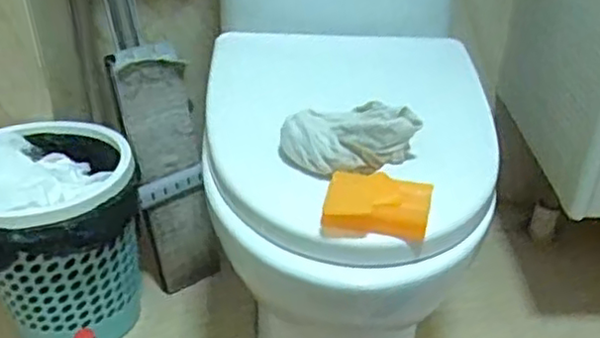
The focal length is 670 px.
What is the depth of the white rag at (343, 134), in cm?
71.1
